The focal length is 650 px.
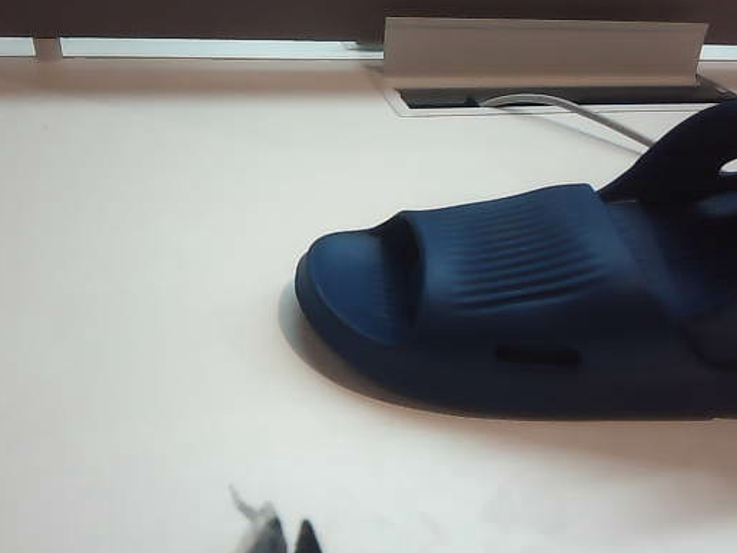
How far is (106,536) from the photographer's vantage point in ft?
0.732

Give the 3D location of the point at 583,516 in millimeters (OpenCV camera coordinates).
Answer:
(82, 91, 250)

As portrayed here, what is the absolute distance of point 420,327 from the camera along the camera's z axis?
277 millimetres

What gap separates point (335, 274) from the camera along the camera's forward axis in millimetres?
316

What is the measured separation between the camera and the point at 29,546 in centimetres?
21.7

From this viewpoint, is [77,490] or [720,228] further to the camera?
[720,228]

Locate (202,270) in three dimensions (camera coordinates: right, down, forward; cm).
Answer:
(-9.3, -0.4, 35.9)

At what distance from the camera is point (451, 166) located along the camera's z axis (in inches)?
19.72

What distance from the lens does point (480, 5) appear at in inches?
26.72

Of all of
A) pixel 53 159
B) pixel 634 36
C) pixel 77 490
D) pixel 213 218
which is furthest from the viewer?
pixel 634 36

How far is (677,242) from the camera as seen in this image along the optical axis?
1.045ft

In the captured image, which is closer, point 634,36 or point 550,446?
point 550,446

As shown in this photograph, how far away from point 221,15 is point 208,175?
0.828 feet

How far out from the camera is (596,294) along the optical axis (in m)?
0.267

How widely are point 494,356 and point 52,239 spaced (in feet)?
0.850

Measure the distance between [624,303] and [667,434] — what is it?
0.229 ft

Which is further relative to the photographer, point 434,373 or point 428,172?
point 428,172

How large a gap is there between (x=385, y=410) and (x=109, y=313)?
147 mm

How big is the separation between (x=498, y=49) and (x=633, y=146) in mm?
191

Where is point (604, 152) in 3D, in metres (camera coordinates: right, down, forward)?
(0.196, -0.103, 0.549)

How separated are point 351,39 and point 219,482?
0.533 meters

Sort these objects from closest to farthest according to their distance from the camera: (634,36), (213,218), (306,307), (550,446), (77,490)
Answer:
(77,490), (550,446), (306,307), (213,218), (634,36)

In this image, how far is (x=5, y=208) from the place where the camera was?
0.392 metres
